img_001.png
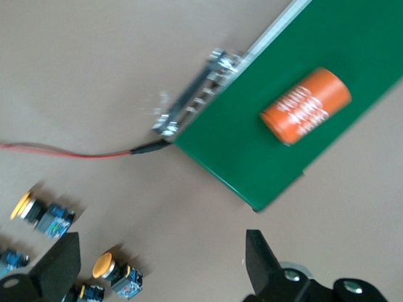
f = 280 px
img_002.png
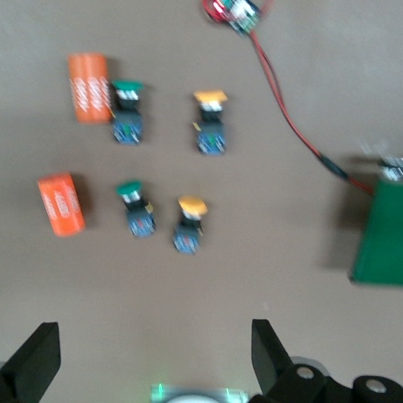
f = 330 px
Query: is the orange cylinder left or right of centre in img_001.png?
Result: right
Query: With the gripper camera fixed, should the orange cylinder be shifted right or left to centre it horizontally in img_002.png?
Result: right
